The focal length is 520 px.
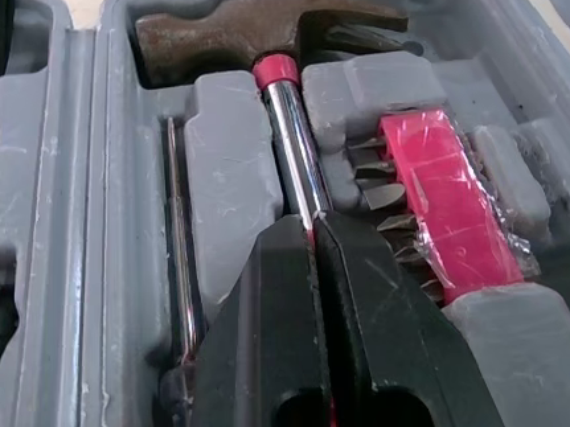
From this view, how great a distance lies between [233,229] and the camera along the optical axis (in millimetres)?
108

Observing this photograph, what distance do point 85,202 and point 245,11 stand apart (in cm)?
6.9

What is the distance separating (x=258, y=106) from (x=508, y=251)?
6.5cm

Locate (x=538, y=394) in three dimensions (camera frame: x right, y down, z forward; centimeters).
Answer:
(4.3, 3.1, 9.2)

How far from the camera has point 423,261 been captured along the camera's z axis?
107 mm

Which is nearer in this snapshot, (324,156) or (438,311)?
(438,311)

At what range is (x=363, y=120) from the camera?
4.91 inches

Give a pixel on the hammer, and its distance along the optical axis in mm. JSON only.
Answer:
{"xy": [232, 37], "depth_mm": 135}

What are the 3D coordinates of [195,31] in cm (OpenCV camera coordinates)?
(-2.4, -4.9, 13.5)

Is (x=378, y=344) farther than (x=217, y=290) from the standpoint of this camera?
No

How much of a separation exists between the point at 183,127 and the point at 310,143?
3.2 centimetres

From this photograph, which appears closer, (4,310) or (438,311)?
(438,311)

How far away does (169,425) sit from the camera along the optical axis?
94 mm

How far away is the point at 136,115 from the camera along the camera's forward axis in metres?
0.126

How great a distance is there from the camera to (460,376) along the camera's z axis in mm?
64

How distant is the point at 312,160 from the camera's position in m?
0.119

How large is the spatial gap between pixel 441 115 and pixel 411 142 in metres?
0.012

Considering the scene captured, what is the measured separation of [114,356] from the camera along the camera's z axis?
92mm
